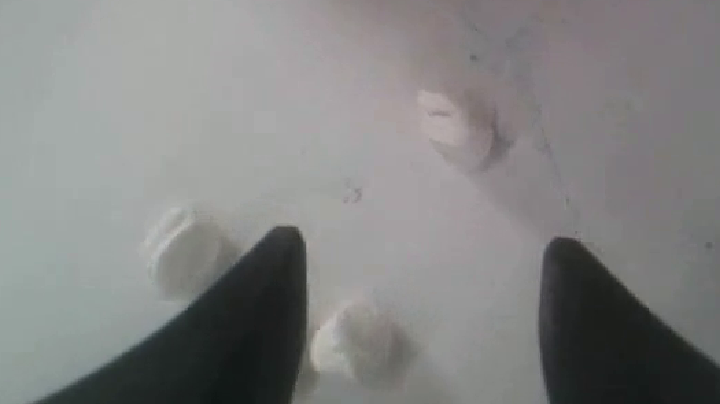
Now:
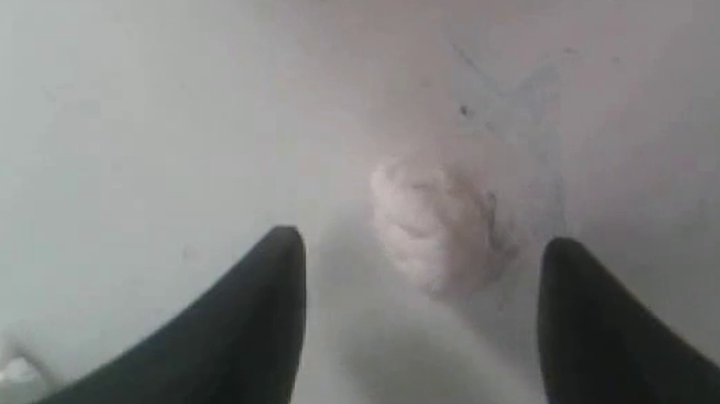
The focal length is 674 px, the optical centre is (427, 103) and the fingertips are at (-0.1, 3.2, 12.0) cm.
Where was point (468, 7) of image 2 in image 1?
out of view
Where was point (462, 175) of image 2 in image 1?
[474, 95]
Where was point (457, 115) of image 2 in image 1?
[468, 61]
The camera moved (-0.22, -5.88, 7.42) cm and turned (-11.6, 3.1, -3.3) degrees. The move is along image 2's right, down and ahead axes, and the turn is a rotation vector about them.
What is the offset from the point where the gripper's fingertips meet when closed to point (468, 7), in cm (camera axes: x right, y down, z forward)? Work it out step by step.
Same point in image 1: out of view, so can't triangulate
Estimated depth ≈ 13.4 cm
Right of the camera = (x - centre x) × depth / focal length = (468 - 427) × 13.4 / 674 = 0.8 cm
Down from the camera = (y - centre y) × depth / focal length = (7 - 103) × 13.4 / 674 = -1.9 cm
Offset = (right, down, depth) - fingertips = (0.8, -1.9, 13.4) - (-0.1, 3.2, 12.0) = (0.9, -5.1, 1.4) cm
Is that point where the fingertips would close? no
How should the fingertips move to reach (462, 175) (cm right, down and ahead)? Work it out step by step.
Same point in image 1: (474, 95)
Lens distortion: small
Without the rotation = (474, 95) rotated by (11.6, -3.1, 3.3) degrees = (442, -42)
Parallax in y = -42 - 175 = -217 px
Pixels from centre = -42 - 103 = -145 px
Depth = (focal length × move down - pixels from centre × move ahead) / parallax = (674 × (-5.88) - (-145) × 7.42) / (-217) = (-3963.12 - (-1075.9)) / (-217) = -2887.22 / (-217) = 13.3 cm
Right of the camera = (x - centre x) × depth / focal length = (462 - 427) × 13.3 / 674 = 0.7 cm
Down from the camera = (y - centre y) × depth / focal length = (175 - 103) × 13.3 / 674 = 1.4 cm
Offset = (right, down, depth) - fingertips = (0.7, 1.4, 13.3) - (-0.1, 3.2, 12.0) = (0.8, -1.8, 1.3) cm
Is that point where the fingertips would close? no
